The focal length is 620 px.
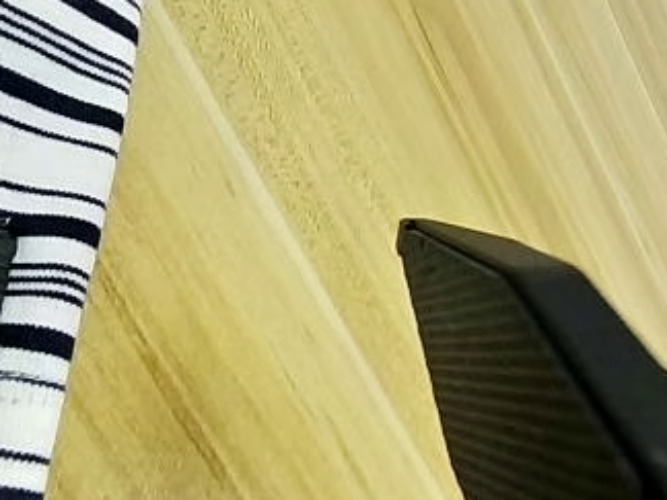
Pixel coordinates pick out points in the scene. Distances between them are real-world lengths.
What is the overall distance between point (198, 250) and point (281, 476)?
5.3cm

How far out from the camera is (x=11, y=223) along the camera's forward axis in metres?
0.096

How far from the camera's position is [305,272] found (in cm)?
16.2

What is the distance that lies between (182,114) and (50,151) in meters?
0.039

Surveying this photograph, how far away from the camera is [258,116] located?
0.160 meters

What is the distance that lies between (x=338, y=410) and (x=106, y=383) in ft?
0.220

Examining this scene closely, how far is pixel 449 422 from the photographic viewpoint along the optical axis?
9.5 cm

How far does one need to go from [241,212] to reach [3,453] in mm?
76

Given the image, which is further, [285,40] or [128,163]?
[285,40]

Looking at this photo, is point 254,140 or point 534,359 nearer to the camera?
point 534,359

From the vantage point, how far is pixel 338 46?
19.3 centimetres

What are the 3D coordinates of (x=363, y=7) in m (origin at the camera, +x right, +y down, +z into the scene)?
(0.010, -0.080, 0.206)

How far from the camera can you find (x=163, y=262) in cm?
12.8

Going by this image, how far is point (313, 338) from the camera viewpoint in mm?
160

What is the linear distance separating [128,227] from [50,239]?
0.020 metres

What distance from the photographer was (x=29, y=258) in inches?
3.96

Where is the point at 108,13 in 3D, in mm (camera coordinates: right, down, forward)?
(-47, -50, 122)

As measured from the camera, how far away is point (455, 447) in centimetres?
9.2

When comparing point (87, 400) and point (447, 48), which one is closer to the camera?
point (87, 400)

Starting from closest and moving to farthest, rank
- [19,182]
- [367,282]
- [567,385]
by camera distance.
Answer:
[567,385] < [19,182] < [367,282]

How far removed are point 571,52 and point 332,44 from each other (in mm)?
187

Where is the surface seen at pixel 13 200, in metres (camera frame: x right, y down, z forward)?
(-0.055, -0.008, 0.100)

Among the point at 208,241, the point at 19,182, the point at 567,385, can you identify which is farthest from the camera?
the point at 208,241
